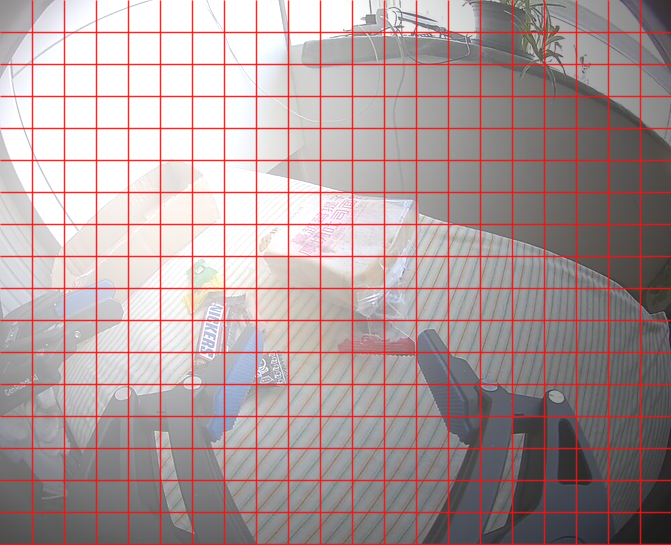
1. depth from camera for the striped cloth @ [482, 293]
191 mm
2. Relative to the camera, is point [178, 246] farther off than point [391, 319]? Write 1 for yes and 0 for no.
1
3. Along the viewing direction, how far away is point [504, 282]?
193 mm
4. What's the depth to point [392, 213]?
176 mm
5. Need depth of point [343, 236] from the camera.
177 mm
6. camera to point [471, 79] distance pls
350 mm
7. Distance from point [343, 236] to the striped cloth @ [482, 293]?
126 mm
